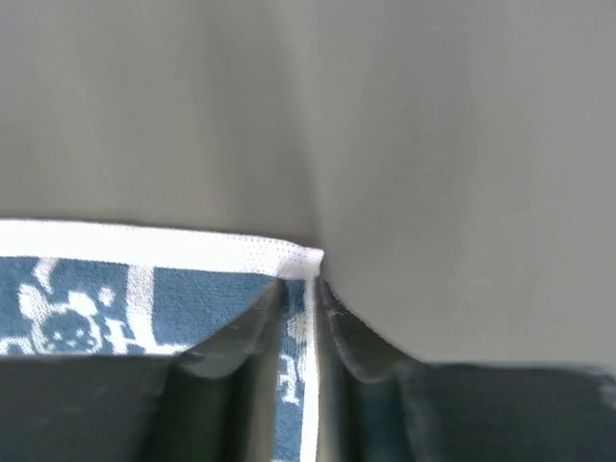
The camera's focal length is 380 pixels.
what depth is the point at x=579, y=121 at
~5.2 inches.

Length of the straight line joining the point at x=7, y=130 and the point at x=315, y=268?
~5.1 inches.

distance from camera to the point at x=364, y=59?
~5.2 inches.

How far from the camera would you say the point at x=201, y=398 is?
~1.5 inches.

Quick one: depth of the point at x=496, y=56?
~5.1 inches.

